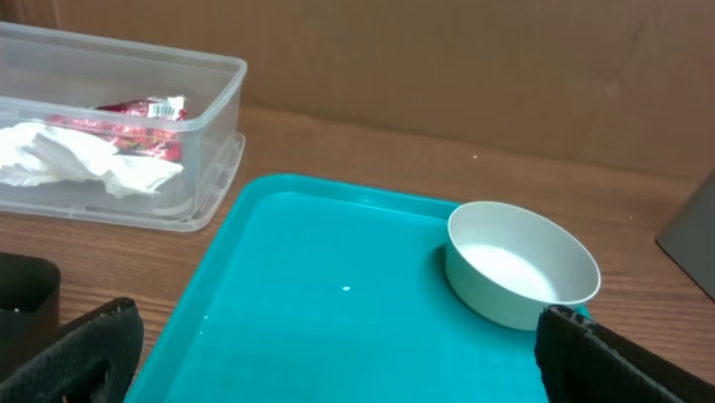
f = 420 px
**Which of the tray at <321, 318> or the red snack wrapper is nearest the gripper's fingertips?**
the tray

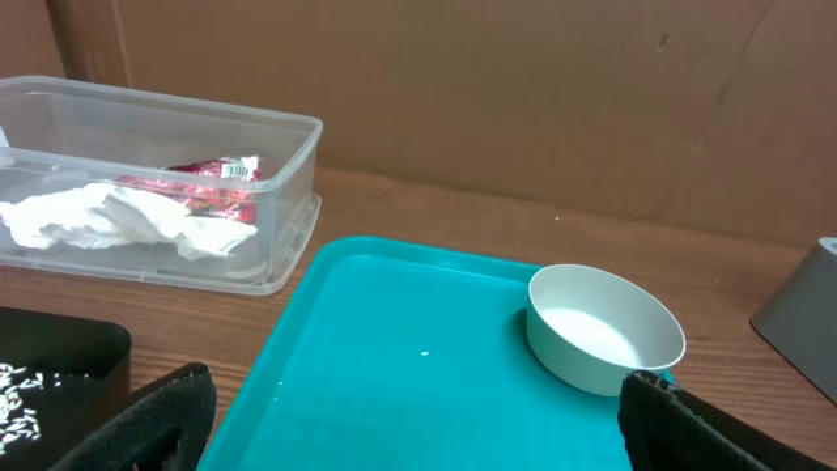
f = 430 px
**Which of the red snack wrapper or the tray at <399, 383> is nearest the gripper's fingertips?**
the tray

